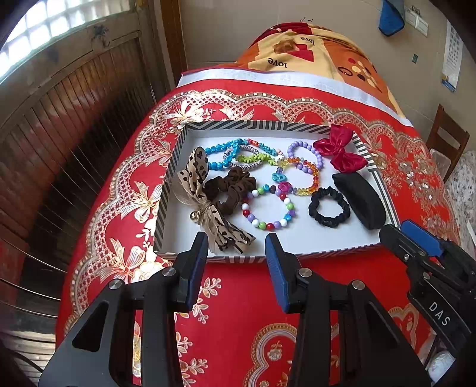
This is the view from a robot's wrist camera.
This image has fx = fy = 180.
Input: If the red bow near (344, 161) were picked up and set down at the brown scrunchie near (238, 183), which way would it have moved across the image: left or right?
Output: left
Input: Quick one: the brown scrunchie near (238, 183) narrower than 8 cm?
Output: yes
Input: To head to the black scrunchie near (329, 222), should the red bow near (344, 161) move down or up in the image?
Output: down
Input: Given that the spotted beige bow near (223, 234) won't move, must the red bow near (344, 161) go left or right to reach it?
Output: left
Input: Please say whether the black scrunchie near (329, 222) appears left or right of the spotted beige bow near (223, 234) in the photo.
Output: right
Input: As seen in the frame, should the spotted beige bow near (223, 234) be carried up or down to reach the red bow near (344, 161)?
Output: up
